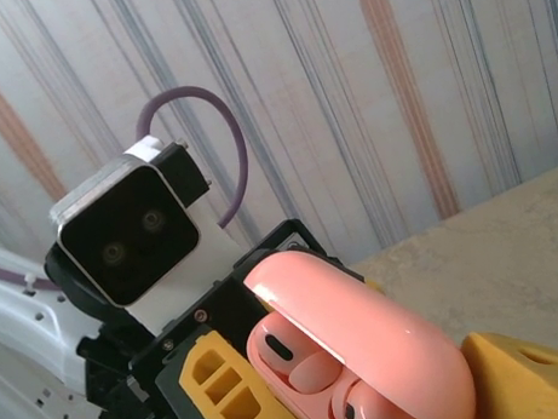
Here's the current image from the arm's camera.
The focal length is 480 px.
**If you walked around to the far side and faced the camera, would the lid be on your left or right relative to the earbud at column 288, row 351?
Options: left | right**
left

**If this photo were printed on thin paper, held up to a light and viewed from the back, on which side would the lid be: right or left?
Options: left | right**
left

